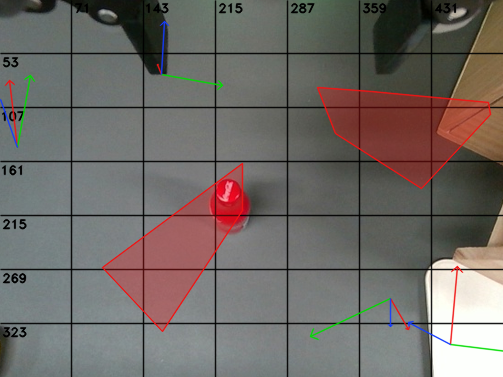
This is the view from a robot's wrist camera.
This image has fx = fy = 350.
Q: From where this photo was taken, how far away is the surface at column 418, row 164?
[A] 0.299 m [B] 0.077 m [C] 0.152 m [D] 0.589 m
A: D
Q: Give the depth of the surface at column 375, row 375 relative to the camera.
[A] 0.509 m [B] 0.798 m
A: A
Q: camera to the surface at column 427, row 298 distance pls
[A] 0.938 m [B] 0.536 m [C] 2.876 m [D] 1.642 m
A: B
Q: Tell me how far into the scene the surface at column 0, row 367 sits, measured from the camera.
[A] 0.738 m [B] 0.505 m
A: B
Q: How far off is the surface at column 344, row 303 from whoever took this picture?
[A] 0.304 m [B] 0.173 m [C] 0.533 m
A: C
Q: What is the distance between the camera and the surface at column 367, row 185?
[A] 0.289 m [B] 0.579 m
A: B
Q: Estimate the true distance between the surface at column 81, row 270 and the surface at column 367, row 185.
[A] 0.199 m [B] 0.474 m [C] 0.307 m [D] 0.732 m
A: B
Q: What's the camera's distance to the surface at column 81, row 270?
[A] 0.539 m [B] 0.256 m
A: A
